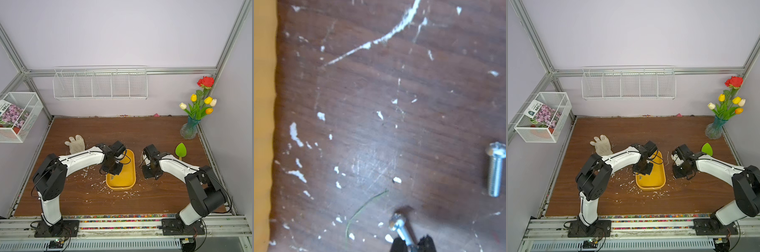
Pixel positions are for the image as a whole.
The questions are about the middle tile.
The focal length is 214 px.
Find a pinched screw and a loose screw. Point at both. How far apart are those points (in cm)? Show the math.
Pinched screw: pixel (402, 229), depth ≈ 11.2 cm
Loose screw: pixel (494, 171), depth ≈ 9.8 cm
Difference across the image ≈ 5.2 cm
Depth difference = 11.2 - 9.8 = 1.4 cm
Total distance = √(difference across the image² + depth difference²) = √(5.2² + 1.4²) = 5.4 cm
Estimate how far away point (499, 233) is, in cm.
10.9
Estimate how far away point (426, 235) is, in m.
0.12
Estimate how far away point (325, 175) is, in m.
0.12
